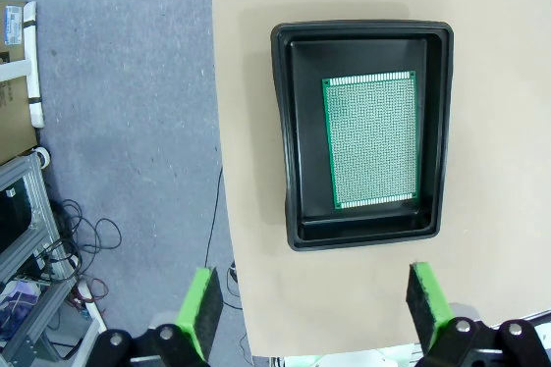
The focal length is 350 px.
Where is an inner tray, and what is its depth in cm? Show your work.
Position in the image: (312, 51)
Endpoints: (283, 137), (447, 126)
Size in the image = sqrt((447 - 283)^2 + (137 - 126)^2) = 164 px
Real size ≈ 13.3 cm
Depth = focal length * real size / size in the image = 350 * 13.3 / 164 = 28.4 cm
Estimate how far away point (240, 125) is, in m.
0.29
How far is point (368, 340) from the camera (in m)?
0.39
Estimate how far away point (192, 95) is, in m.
1.12
